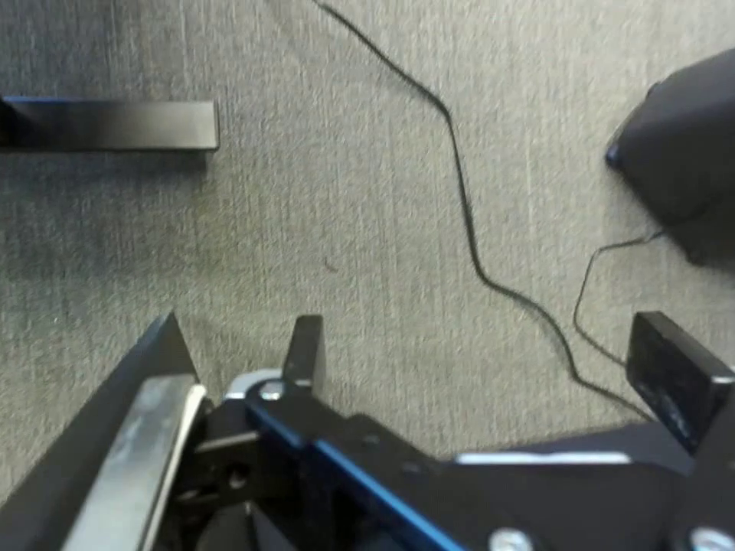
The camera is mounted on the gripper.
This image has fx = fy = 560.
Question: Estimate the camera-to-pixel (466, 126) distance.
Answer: Pixel (466, 126) sits about 44.6 inches away.

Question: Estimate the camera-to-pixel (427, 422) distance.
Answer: Pixel (427, 422) sits about 43.9 inches away.

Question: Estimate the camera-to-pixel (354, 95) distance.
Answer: Pixel (354, 95) sits about 41.6 inches away.

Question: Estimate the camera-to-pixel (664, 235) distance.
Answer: Pixel (664, 235) sits about 50.9 inches away.

